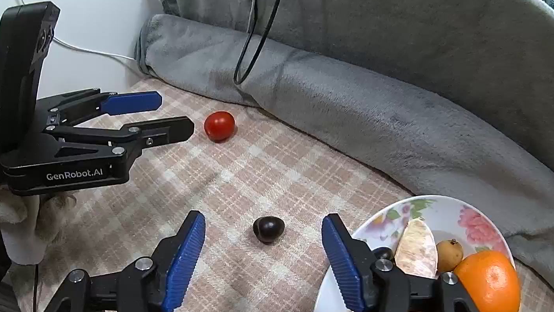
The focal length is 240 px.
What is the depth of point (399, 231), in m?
0.153
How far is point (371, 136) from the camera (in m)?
0.195
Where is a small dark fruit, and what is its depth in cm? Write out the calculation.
Pixel: (269, 230)
Edge pixels: (253, 230), (284, 230)
Apparent size = 284 − 253 = 31 px
Actual size ≈ 2.4 cm
Distance = focal length × actual size / apparent size = 240 × 2.4 / 31 = 18.6 cm
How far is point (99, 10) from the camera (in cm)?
26.9
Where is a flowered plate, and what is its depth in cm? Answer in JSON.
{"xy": [436, 200], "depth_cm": 15.2}
